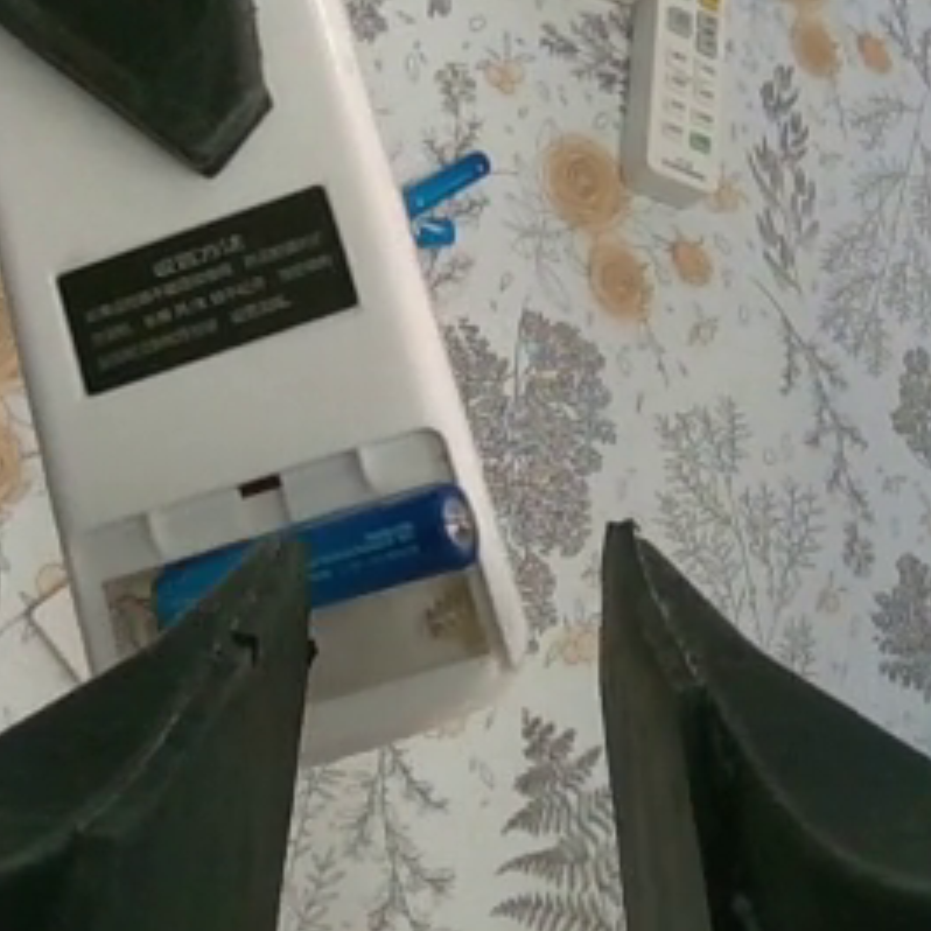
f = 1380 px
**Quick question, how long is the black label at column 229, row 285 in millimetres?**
~36 mm

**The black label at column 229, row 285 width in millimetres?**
~16 mm

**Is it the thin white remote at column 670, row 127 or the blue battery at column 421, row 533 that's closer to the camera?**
The blue battery

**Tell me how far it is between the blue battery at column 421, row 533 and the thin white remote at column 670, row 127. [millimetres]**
~406 mm

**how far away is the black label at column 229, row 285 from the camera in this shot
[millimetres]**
~173 mm

